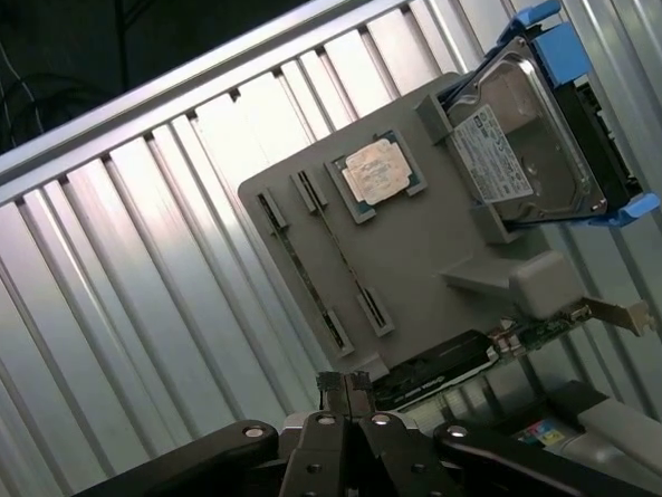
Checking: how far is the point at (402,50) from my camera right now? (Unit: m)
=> It's about 0.370 m away.
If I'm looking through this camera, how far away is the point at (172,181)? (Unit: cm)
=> Estimated at 36.3 cm.
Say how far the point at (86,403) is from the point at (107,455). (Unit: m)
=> They're about 0.047 m apart.
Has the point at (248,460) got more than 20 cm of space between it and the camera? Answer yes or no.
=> No
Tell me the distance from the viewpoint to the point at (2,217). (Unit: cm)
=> Approximately 35.6 cm.
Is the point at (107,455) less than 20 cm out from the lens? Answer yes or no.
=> No
